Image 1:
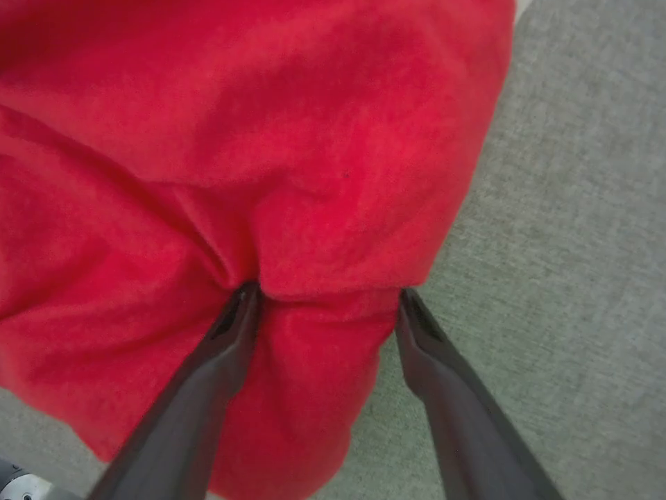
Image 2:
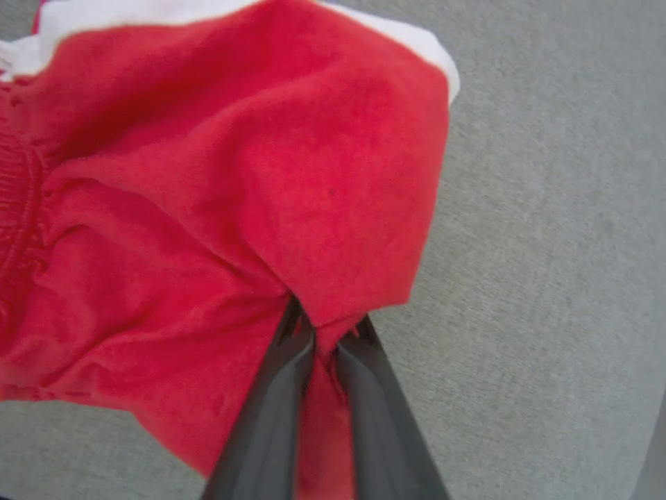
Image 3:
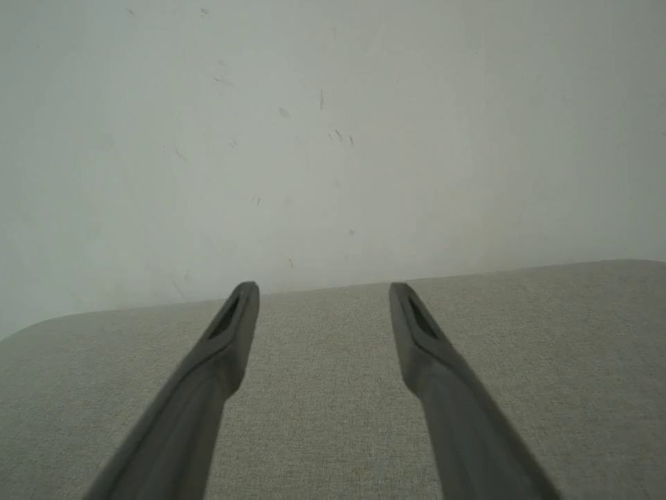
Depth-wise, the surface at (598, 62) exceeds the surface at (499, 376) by 15.8 centimetres.
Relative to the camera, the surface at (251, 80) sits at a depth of 51.7 centimetres.
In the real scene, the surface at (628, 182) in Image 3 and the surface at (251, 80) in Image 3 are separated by 58.4 centimetres, point to point.
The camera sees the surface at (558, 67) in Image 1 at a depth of 10.1 centimetres.
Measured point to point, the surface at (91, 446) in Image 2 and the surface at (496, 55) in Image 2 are 27.8 centimetres apart.
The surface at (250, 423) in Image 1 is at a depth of 10.0 centimetres.
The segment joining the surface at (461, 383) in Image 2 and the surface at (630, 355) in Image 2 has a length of 13.6 centimetres.
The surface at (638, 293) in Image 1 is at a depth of 10.6 centimetres.
